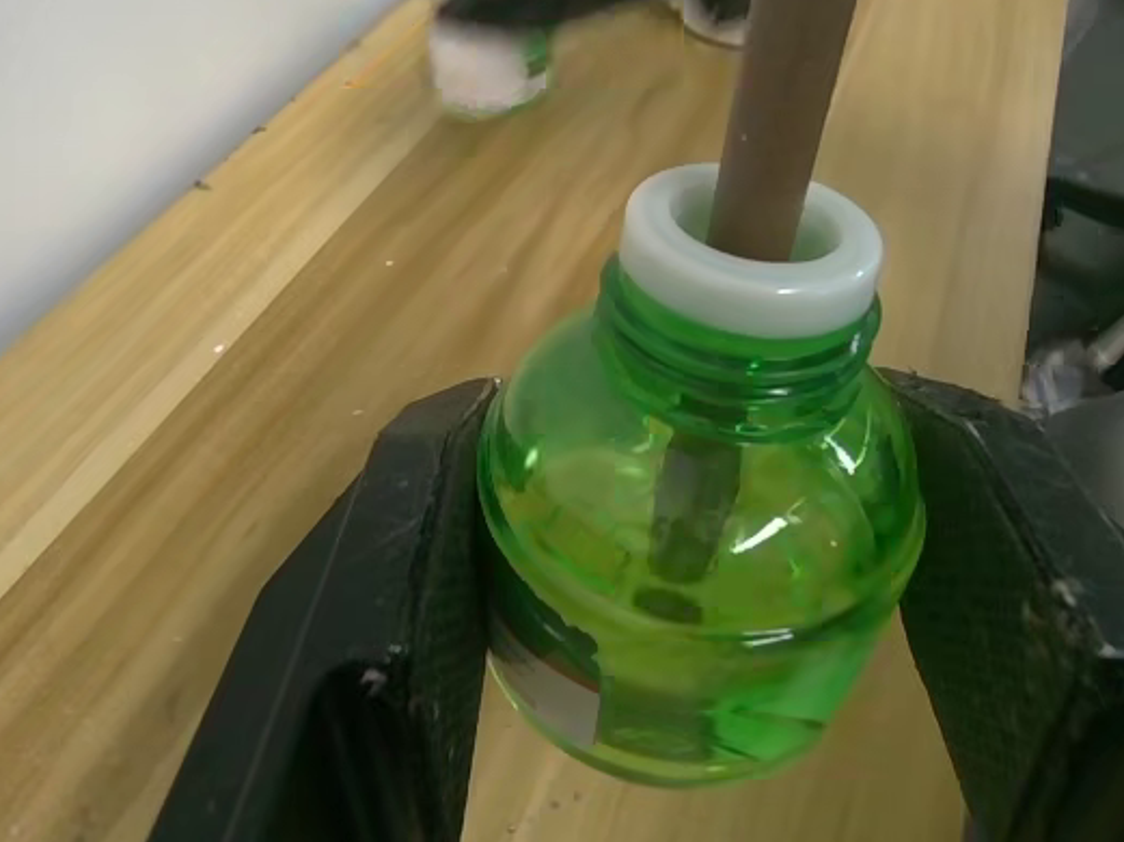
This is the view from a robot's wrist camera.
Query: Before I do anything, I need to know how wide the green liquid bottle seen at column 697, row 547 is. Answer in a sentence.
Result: My estimate is 0.041 m.
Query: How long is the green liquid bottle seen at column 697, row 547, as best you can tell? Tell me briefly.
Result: Somewhere around 0.057 m.
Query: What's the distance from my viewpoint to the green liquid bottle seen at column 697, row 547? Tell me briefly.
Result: 0.070 m or so.
